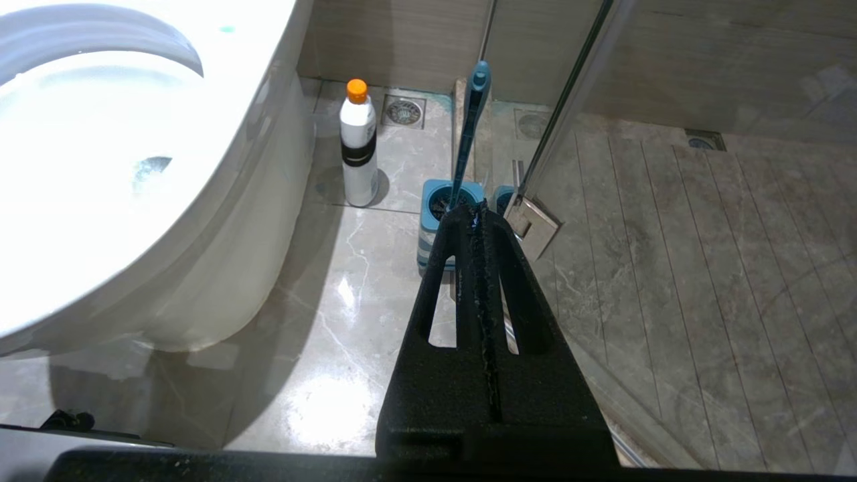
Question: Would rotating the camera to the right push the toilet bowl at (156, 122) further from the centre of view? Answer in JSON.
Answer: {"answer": "yes"}

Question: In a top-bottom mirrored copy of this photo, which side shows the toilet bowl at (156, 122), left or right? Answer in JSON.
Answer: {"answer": "left"}

